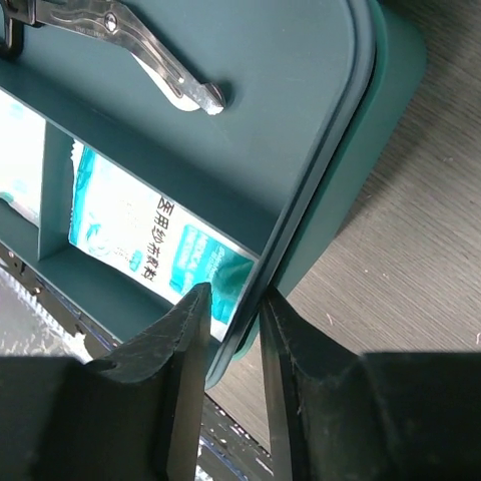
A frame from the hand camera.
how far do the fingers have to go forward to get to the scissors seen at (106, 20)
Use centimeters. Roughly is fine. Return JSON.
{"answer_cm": 8}
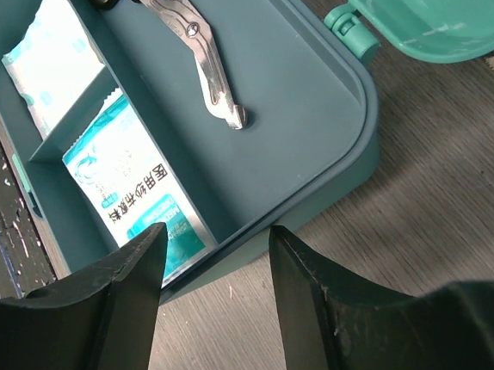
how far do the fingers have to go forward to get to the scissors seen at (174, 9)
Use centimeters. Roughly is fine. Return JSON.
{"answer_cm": 10}
